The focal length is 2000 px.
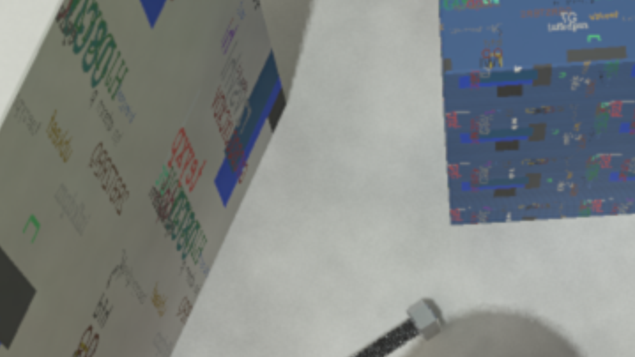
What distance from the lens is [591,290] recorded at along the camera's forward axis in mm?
748

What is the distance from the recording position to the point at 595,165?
697 mm

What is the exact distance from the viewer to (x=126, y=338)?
68.1cm

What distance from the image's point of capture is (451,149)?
26.53 inches

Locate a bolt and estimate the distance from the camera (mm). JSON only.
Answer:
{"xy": [390, 343], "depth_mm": 739}
